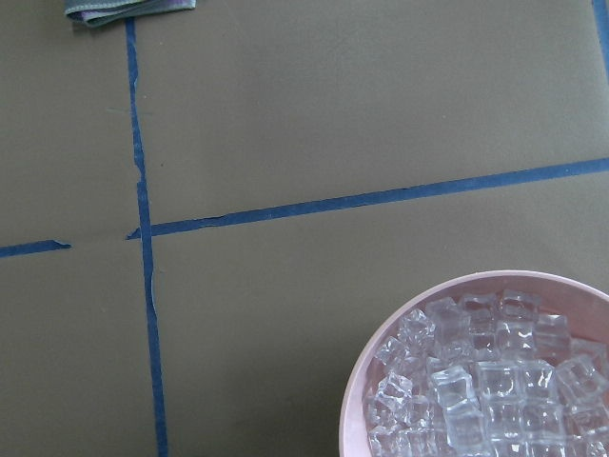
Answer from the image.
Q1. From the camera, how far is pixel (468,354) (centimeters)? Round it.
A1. 30 centimeters

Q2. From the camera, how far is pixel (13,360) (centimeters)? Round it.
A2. 41 centimeters

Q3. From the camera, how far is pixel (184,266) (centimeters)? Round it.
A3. 39 centimeters

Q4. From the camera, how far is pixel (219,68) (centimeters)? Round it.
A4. 40 centimeters

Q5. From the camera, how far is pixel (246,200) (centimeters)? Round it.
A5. 39 centimeters

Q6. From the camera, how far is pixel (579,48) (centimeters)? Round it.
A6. 36 centimeters

